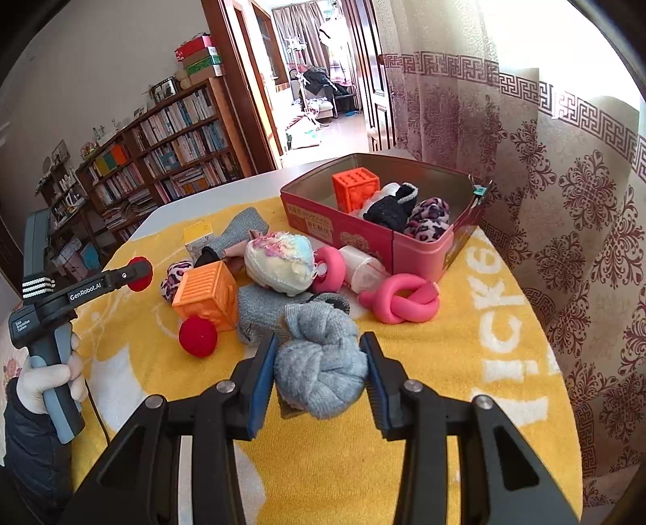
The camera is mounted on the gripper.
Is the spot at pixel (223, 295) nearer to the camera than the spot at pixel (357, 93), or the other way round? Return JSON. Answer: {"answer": "spot at pixel (223, 295)"}
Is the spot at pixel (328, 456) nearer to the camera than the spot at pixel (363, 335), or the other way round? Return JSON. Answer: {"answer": "spot at pixel (363, 335)"}
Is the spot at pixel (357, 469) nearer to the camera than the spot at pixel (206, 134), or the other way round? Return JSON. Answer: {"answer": "spot at pixel (357, 469)"}
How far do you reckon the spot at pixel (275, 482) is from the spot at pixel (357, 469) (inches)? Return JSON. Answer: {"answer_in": 2.4}
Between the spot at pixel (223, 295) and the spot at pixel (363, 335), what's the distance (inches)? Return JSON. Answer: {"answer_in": 6.9}
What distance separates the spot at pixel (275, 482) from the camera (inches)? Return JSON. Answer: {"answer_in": 5.1}
